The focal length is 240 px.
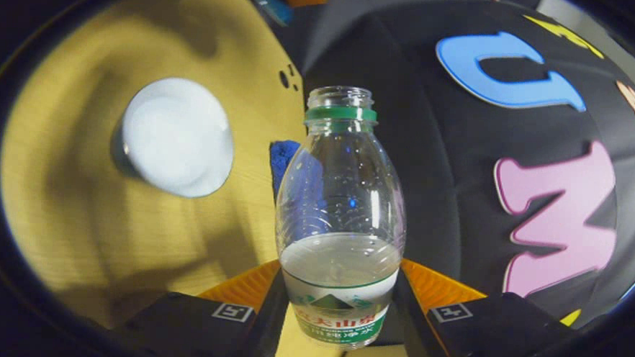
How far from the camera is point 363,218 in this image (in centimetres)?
9.7

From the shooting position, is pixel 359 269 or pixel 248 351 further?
pixel 359 269

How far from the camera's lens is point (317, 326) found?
106mm

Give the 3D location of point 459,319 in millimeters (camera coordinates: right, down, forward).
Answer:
(52, 59, 61)

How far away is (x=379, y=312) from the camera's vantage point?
10.8cm

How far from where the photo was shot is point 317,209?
100 mm

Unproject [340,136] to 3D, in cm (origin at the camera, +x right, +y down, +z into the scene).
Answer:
(1.0, -2.2, 10.4)

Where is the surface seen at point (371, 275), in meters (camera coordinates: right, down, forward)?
(0.024, 0.050, 0.098)

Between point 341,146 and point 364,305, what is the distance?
0.088 meters

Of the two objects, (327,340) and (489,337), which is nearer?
(489,337)

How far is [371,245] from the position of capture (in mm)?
98

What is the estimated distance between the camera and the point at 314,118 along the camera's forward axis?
0.105m

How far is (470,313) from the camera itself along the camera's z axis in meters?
0.063

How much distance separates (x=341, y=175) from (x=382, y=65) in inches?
21.08

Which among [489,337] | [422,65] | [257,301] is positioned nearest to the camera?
[489,337]

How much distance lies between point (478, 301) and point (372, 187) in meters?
0.075

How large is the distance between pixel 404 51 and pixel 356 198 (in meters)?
0.563

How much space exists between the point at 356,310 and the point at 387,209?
0.198 feet

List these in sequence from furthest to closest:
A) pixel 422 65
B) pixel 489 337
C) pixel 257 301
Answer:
pixel 422 65 > pixel 257 301 > pixel 489 337

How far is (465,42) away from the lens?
0.420 metres

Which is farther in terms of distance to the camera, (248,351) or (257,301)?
(257,301)

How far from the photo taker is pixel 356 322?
0.101 meters

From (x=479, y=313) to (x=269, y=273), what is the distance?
0.109 meters
